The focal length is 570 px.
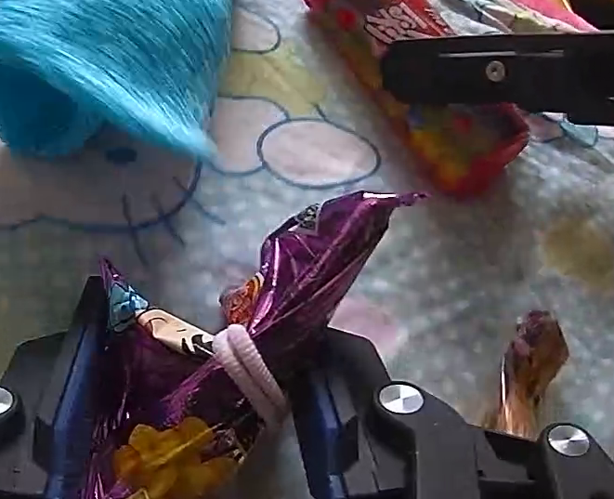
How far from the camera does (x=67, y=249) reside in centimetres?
12.4

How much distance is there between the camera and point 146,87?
0.370 ft

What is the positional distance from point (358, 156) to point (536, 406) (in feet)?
0.290

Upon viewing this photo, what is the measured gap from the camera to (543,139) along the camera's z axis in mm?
201

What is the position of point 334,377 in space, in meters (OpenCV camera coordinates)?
(0.005, 0.022, 0.095)

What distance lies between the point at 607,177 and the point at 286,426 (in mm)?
162

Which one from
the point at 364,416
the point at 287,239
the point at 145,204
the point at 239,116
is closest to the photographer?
the point at 364,416

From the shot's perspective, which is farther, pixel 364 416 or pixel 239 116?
pixel 239 116

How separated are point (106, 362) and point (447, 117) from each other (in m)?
0.118

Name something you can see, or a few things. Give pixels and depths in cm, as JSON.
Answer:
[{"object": "crumpled purple snack bag", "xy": [189, 404], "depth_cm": 9.5}, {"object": "small wrapper", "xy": [528, 376], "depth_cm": 13.9}]

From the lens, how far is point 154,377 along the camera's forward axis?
9.8cm

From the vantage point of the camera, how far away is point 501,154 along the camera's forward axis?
0.162 m

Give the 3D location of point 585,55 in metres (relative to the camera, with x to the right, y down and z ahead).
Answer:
(0.063, -0.039, 0.110)

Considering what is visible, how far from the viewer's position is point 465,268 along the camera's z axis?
0.523ft

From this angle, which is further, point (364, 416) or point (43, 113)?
point (43, 113)

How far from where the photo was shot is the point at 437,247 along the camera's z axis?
6.28 inches

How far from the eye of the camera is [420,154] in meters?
0.171
